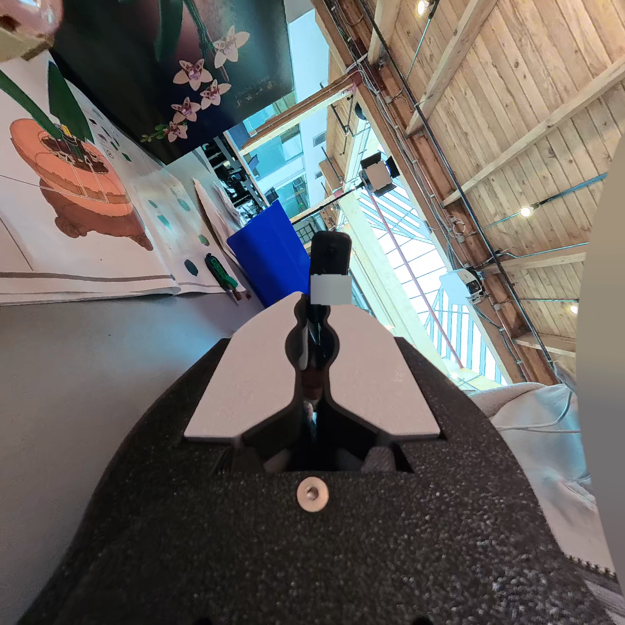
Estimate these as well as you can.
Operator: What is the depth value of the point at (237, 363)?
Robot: About 8.5 centimeters from the camera.
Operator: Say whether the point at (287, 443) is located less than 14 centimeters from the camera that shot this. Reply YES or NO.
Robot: YES.
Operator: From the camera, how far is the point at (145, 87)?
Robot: About 23.7 centimeters from the camera.
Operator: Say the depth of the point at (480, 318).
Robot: That's 403.7 centimeters.
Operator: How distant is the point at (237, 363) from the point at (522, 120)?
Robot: Looks like 388.3 centimeters.
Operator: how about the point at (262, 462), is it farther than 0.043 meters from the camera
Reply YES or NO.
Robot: YES.
